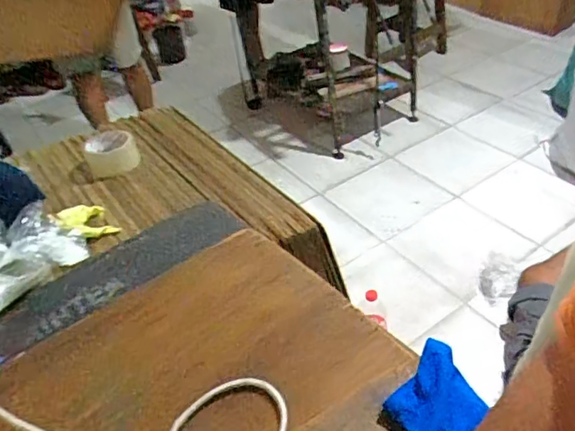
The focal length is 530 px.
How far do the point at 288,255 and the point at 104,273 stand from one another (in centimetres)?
26.6

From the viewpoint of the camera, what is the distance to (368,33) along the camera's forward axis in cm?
276.3

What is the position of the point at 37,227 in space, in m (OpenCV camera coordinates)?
(-0.371, 0.018, 0.835)

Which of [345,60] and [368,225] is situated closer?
[368,225]

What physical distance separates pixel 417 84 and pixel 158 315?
2.110 meters

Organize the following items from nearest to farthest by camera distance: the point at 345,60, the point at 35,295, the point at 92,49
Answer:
the point at 35,295
the point at 345,60
the point at 92,49

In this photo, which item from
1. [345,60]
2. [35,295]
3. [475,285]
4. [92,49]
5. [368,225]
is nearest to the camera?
[35,295]

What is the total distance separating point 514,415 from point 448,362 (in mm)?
300

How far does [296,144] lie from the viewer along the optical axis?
2.466 metres

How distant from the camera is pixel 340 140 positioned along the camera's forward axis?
8.047ft

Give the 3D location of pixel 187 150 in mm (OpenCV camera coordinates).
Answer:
(-191, -126, 1052)

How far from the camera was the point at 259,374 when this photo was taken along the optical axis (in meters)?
0.625

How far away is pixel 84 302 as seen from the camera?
749mm

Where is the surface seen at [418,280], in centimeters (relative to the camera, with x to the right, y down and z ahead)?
(44.2, 21.8, 173.0)

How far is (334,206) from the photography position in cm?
208.5

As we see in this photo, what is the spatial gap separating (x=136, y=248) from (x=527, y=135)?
2.166 meters

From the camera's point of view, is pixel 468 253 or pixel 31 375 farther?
pixel 468 253

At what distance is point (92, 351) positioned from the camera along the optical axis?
69.7 cm

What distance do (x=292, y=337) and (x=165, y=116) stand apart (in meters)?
0.683

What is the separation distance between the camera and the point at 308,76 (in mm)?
2489

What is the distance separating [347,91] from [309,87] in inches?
8.13

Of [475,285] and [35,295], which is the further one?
[475,285]

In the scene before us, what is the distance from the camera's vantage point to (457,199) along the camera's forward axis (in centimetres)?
207.3
